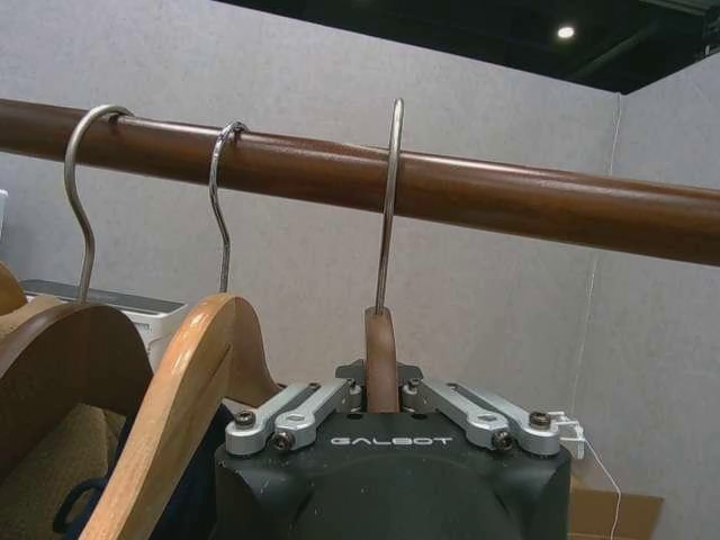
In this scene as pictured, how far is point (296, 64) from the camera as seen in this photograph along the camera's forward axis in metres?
0.90

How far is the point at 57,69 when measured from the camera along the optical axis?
863mm

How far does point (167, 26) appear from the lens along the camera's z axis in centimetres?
87.2

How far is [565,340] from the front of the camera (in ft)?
3.30
